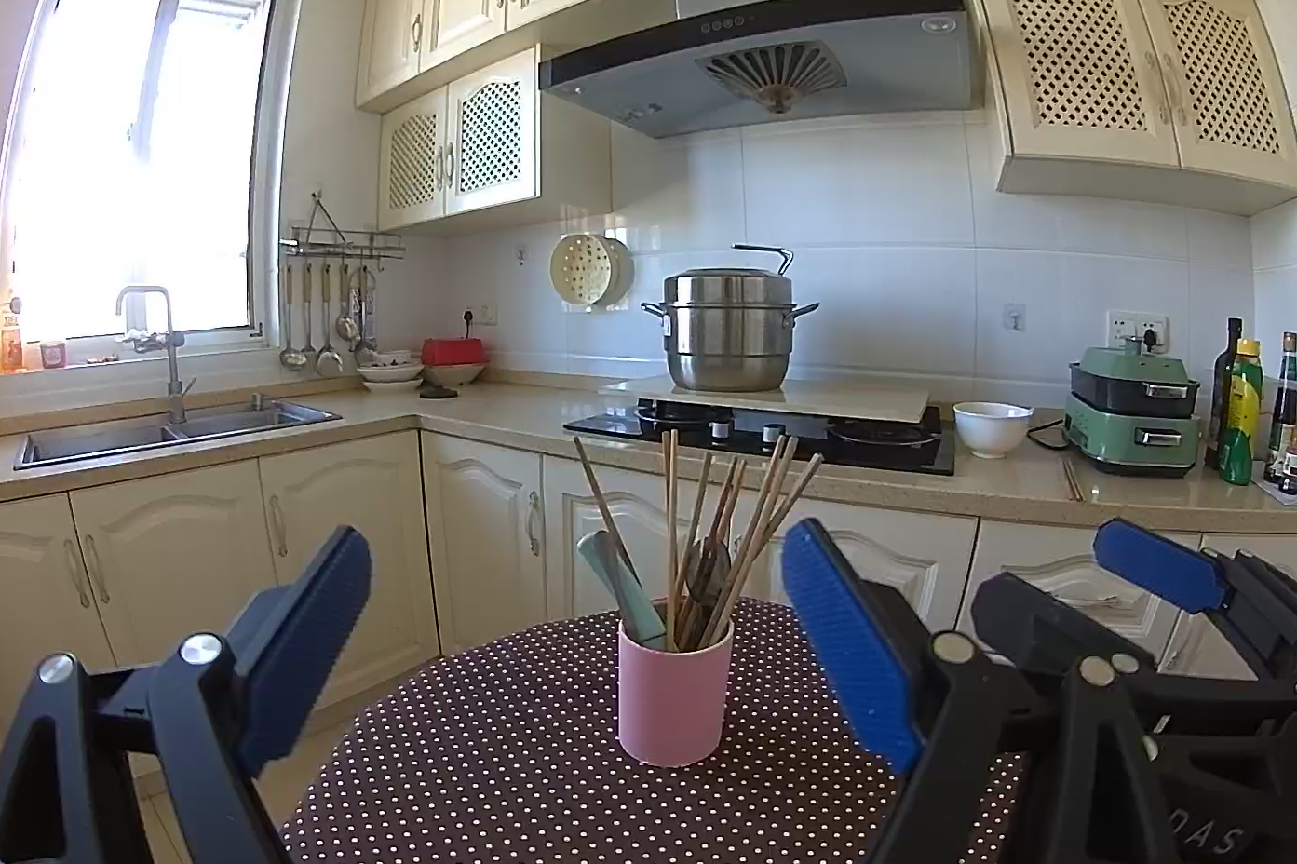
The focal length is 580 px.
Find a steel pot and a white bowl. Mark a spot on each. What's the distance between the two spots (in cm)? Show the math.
Steel pot: at (728, 335), depth ≈ 110.5 cm
White bowl: at (993, 428), depth ≈ 75.8 cm
Gap across the image ≈ 42.1 cm
Depth gap = 110.5 − 75.8 = 34.7 cm
Total distance = √(gap across the image² + depth gap²) = √(42.1² + 34.7²) = 54.6 cm
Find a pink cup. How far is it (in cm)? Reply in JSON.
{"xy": [674, 694], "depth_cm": 34.2}
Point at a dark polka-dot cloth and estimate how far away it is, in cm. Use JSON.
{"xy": [533, 824], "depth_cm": 29.2}
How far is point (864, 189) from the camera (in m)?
1.206
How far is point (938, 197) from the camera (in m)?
1.091
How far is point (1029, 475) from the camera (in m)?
0.682
